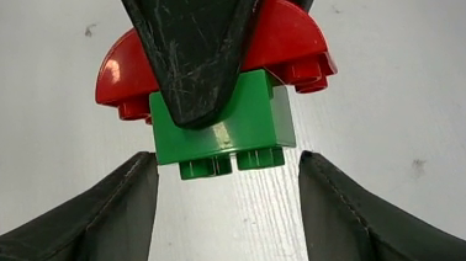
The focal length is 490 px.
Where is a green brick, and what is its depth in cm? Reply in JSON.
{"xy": [253, 127], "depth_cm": 11.6}
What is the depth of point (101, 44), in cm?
49.6
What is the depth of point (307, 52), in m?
0.114
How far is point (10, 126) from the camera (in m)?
0.443
